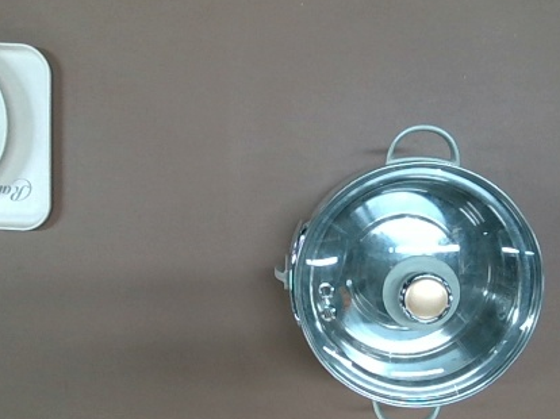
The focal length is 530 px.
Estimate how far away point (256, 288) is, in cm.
64.6
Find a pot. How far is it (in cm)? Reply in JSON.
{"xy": [410, 275], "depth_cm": 46.8}
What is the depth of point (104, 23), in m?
0.616
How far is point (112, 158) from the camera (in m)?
0.633
